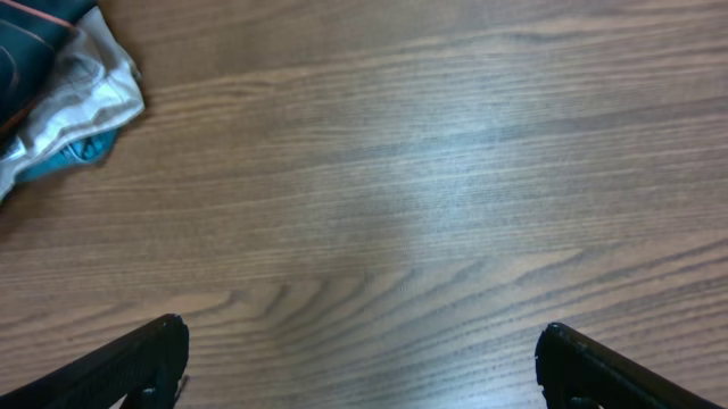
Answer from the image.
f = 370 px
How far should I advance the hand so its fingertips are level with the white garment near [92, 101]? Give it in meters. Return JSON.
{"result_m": 0.184}
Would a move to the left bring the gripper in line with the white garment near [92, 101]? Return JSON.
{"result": true}
